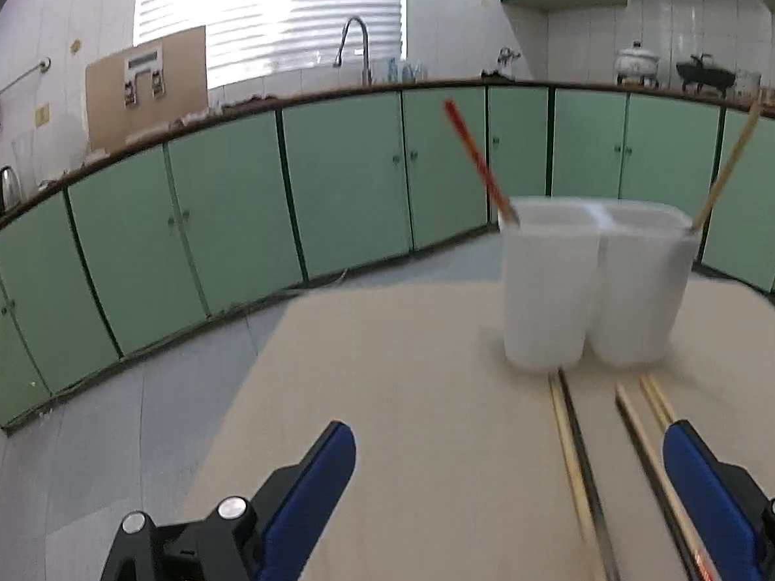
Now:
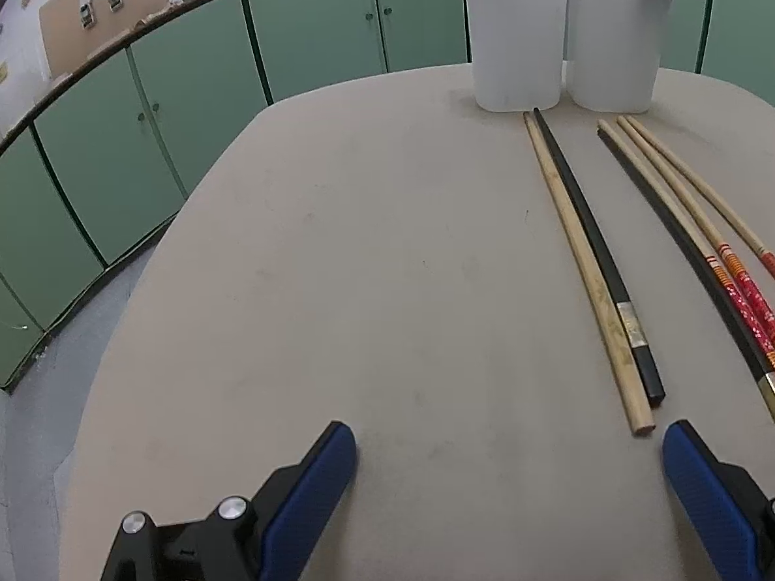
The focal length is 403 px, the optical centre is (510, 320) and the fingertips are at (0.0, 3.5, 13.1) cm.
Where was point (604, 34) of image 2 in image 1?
[629, 299]
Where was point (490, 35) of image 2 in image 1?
[526, 305]
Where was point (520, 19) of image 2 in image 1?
[554, 292]
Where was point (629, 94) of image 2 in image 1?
[646, 349]
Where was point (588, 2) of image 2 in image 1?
[615, 267]
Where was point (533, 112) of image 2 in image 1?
[558, 376]
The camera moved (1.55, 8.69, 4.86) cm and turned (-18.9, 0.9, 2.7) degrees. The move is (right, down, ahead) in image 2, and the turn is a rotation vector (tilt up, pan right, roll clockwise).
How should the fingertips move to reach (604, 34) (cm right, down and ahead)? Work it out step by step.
Same point in image 1: (629, 299)
Lens distortion: too large to triangulate
Estimated depth ≈ 22.3 cm
Right of the camera ≈ 6.6 cm
Down from the camera ≈ -20.0 cm
From the fingertips = (right, down, depth) − fingertips = (6.6, -20.0, 22.3) − (0.0, 3.5, 13.1) = (6.6, -23.5, 9.2) cm
Between the fingers? no
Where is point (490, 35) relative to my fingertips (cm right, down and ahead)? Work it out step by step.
Same point in image 1: (526, 305)
Lens distortion: too large to triangulate
Estimated depth ≈ 22.1 cm
Right of the camera ≈ -1.4 cm
Down from the camera ≈ -19.2 cm
From the fingertips = (right, down, depth) − fingertips = (-1.4, -19.2, 22.1) − (0.0, 3.5, 13.1) = (-1.4, -22.7, 9.0) cm
Between the fingers? no
